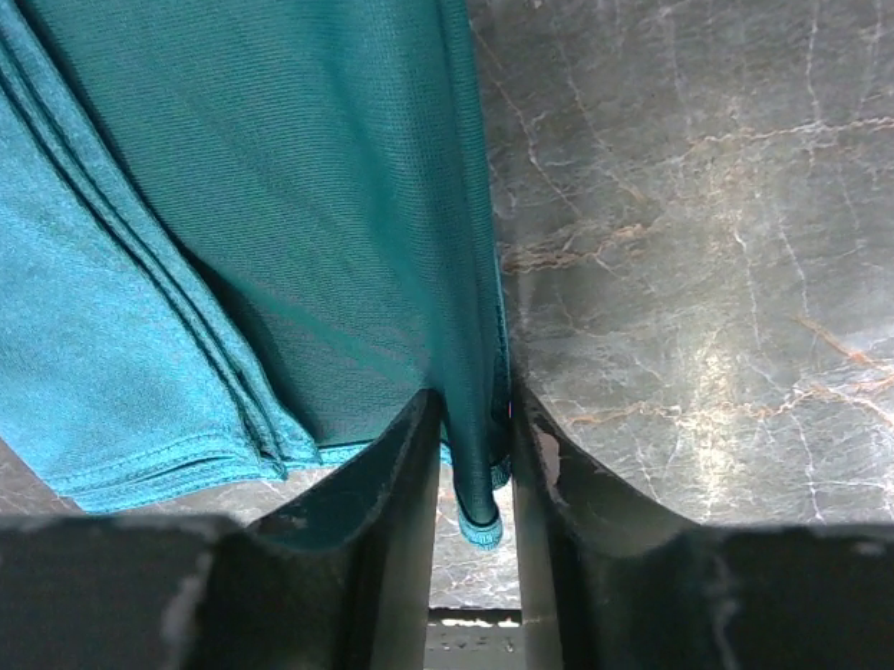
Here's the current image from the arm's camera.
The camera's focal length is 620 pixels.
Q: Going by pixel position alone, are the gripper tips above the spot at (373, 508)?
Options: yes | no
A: yes
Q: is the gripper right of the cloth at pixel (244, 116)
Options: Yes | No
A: Yes
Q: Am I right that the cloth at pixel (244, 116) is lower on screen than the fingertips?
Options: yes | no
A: no
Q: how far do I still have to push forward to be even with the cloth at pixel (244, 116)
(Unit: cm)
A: 1.9cm
